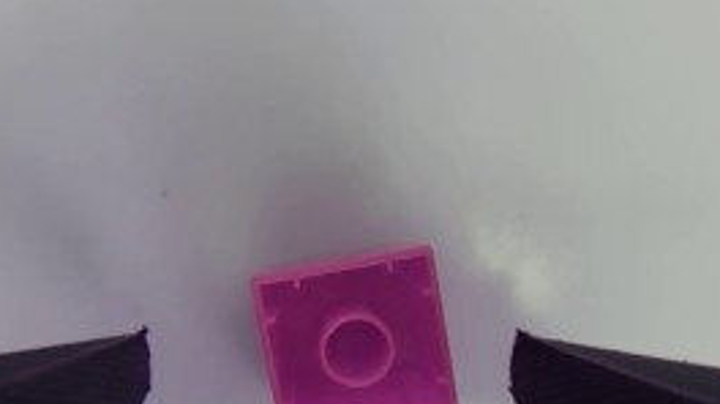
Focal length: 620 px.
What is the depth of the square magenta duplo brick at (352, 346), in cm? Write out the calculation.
Physical span ≈ 3.1 cm
Opposite edges: (268, 361), (446, 331)
Apparent span = √((446 - 268)² + (361 - 331)²) = 181 px
Distance = focal length × physical span / apparent span = 620 × 3.1 / 181 = 10.6 cm
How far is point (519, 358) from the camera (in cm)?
10.3
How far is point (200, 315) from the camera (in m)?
0.125
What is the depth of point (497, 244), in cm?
12.7
